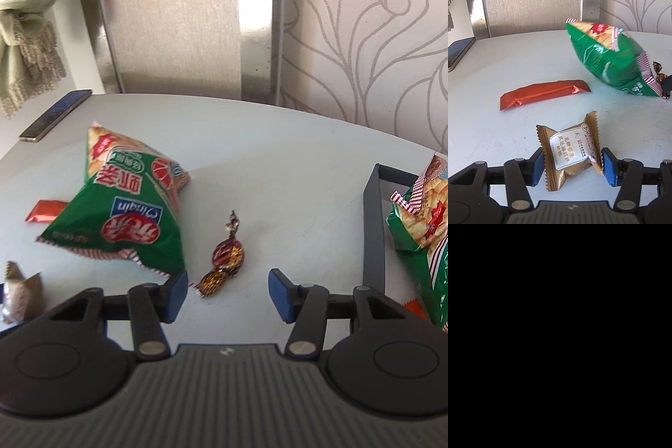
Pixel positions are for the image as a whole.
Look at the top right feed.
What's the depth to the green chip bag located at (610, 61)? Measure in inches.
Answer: Approximately 7.3 in.
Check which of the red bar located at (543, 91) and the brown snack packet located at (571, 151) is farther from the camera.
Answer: The red bar lies farther out.
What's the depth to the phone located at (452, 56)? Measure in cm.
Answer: It's about 32.7 cm away.
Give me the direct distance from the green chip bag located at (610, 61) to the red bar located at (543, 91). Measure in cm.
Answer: About 9.1 cm.
